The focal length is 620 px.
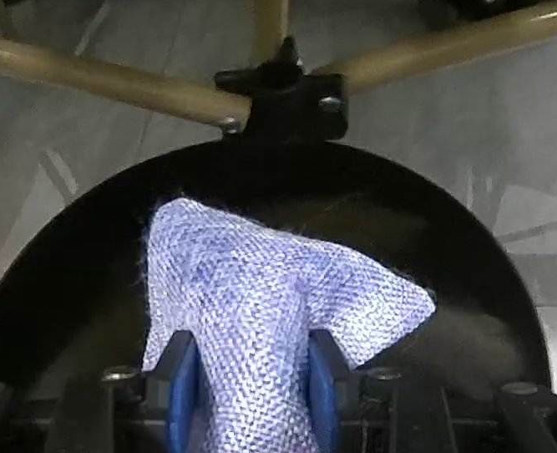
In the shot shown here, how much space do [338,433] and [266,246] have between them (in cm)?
6.4

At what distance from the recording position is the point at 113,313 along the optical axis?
0.28m

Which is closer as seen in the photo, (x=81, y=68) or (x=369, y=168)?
(x=81, y=68)

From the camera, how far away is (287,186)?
266mm

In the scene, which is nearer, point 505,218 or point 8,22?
point 505,218

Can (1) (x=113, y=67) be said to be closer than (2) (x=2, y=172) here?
Yes

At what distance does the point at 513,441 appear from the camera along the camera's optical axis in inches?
3.01

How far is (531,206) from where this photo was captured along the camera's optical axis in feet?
1.84

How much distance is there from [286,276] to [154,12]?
0.75 meters

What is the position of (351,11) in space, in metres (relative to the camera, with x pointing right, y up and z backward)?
(0.097, 0.277, -0.767)

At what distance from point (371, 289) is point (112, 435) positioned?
0.09 m

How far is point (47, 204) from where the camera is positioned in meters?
0.62

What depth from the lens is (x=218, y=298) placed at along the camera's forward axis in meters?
0.14

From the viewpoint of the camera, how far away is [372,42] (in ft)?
2.37

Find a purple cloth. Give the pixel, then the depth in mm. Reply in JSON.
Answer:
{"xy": [251, 307], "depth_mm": 132}

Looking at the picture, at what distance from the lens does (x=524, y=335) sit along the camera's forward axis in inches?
8.13

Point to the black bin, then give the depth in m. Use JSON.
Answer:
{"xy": [493, 273], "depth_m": 0.222}

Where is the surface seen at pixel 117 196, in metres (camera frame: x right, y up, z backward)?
(-0.070, 0.013, -0.264)

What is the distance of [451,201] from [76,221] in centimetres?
15.5
